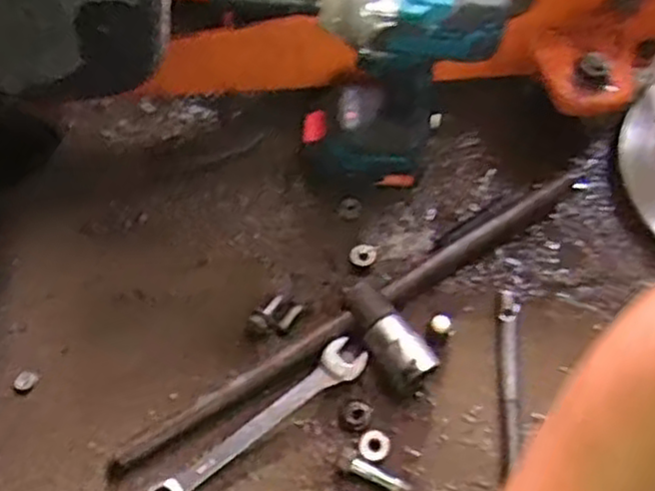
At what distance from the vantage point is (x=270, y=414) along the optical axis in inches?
24.13

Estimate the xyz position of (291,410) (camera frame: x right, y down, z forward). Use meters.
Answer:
(-0.029, 0.134, 0.616)

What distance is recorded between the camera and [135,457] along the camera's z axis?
599 millimetres

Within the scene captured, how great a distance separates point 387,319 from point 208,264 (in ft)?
0.57

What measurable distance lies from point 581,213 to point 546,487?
0.39 meters

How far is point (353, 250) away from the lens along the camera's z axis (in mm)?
674

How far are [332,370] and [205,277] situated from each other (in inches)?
5.87

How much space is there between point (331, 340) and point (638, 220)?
12.41 inches

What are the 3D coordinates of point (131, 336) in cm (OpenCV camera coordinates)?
(-16.9, 7.9, 66.1)

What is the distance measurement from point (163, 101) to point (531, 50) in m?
0.35

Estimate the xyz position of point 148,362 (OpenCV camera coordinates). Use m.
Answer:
(-0.152, 0.100, 0.653)

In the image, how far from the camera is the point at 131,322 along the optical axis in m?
0.67

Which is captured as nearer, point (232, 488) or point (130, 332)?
point (232, 488)

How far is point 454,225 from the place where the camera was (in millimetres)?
699

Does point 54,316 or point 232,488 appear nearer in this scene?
point 232,488

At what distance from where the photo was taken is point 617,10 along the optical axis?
2.136ft

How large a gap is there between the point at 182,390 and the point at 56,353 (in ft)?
0.36

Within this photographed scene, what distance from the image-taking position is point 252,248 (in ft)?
2.26

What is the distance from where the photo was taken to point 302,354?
0.63 m

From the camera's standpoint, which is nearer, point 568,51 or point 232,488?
point 232,488

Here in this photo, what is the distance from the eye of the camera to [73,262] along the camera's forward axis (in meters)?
0.68
